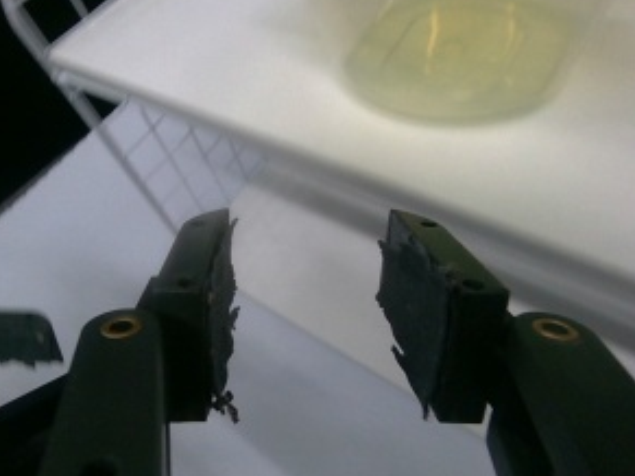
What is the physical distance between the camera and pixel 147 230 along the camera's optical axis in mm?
410

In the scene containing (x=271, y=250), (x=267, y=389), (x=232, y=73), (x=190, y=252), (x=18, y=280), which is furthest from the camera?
(x=18, y=280)

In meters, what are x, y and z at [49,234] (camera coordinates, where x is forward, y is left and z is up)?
(0.430, 0.258, 0.003)

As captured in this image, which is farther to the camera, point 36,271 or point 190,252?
point 36,271

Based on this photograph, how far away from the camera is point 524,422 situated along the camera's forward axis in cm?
6.6

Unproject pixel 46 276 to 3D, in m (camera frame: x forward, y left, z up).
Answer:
(0.402, 0.244, -0.035)

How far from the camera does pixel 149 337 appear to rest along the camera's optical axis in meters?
0.066

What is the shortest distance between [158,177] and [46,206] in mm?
124

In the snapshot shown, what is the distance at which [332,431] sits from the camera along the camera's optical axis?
29.4 cm

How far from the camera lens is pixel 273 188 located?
390mm

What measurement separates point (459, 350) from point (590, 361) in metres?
0.017

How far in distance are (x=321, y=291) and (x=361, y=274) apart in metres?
0.030

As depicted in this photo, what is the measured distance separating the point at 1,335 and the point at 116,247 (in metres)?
0.235

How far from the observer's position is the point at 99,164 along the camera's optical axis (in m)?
0.472

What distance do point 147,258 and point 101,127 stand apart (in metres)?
0.154

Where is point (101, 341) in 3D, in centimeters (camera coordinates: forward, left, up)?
(6.4, 3.0, -1.5)

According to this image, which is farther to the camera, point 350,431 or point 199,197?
point 199,197

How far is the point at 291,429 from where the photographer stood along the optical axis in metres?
0.299

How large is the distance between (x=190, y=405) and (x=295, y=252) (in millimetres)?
279

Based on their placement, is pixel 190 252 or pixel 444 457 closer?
pixel 190 252

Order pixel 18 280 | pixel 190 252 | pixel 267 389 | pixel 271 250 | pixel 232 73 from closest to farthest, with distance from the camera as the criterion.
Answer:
pixel 190 252, pixel 232 73, pixel 267 389, pixel 271 250, pixel 18 280

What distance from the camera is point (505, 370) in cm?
7.2

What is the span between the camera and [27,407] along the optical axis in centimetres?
5.8
